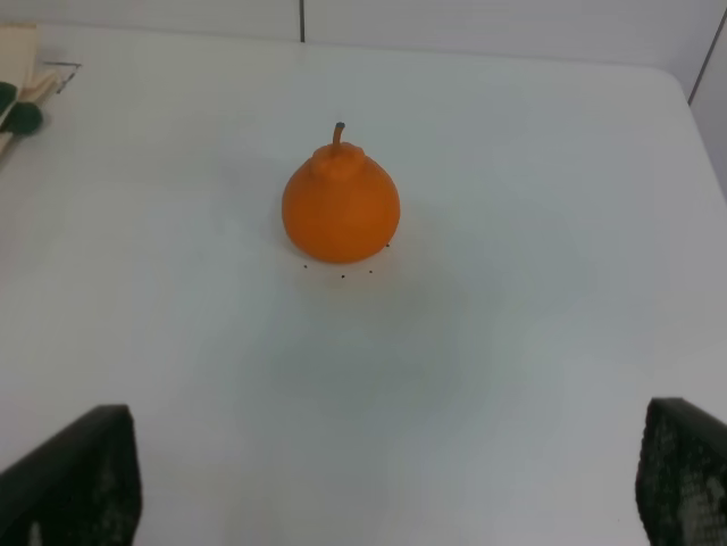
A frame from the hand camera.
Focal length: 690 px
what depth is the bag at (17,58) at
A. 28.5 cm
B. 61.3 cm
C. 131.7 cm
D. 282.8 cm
B.
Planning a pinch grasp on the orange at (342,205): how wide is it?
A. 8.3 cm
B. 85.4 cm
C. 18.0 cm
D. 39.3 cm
A.
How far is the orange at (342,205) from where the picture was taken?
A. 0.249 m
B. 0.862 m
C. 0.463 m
C.
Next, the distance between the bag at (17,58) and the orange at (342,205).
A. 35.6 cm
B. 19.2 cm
A.
